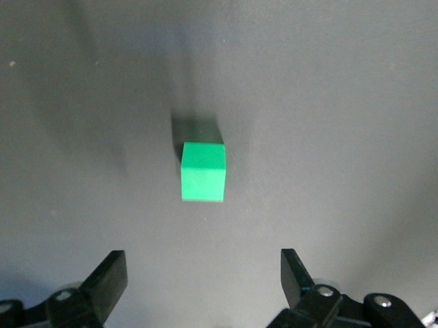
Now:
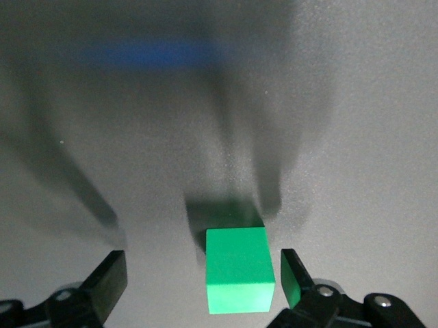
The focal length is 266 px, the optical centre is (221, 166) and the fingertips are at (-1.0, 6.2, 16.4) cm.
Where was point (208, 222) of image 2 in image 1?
[185, 135]
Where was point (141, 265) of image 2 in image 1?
[135, 170]
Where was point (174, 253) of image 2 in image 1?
[160, 161]
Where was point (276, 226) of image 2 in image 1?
[232, 144]
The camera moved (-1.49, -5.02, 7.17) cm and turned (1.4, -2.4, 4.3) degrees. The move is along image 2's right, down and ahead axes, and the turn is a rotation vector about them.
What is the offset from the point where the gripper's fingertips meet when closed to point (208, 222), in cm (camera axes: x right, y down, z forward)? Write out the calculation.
Match in image 1: (185, 135)
Lens distortion: small
Corrected for the turn = (185, 135) rotated by (-1.4, 2.4, -4.3) degrees = (194, 144)
Disparity in y = 144 − 222 = -78 px
Pixels from centre = 144 − 166 = -22 px
Depth = (focal length × move down − pixels from centre × move ahead) / disparity = (266 × (-5.02) − (-22) × 7.17) / (-78) = (-1335.32 − (-157.74)) / (-78) = -1177.58 / (-78) = 15.1 cm
Right of the camera = (x − centre x) × depth / focal length = (208 − 221) × 15.1 / 266 = -0.7 cm
Down from the camera = (y − centre y) × depth / focal length = (222 − 166) × 15.1 / 266 = 3.2 cm
Offset = (right, down, depth) − fingertips = (-0.7, 3.2, 15.1) − (-1.0, 6.2, 16.4) = (0.3, -3.0, -1.3) cm
Is that point where the fingertips would close? no
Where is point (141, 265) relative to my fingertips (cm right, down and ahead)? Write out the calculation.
Match in image 1: (135, 170)
Lens distortion: small
Corrected for the turn = (135, 170) rotated by (-1.4, 2.4, -4.3) degrees = (148, 182)
Disparity in y = 182 − 265 = -83 px
Pixels from centre = 182 − 166 = 16 px
Depth = (focal length × move down − pixels from centre × move ahead) / disparity = (266 × (-5.02) − 16 × 7.17) / (-83) = (-1335.32 − 114.72) / (-83) = -1450.04 / (-83) = 17.5 cm
Right of the camera = (x − centre x) × depth / focal length = (141 − 221) × 17.5 / 266 = -5.3 cm
Down from the camera = (y − centre y) × depth / focal length = (265 − 166) × 17.5 / 266 = 6.5 cm
Offset = (right, down, depth) − fingertips = (-5.3, 6.5, 17.5) − (-1.0, 6.2, 16.4) = (-4.3, 0.3, 1.1) cm
Is that point where the fingertips would close? maybe
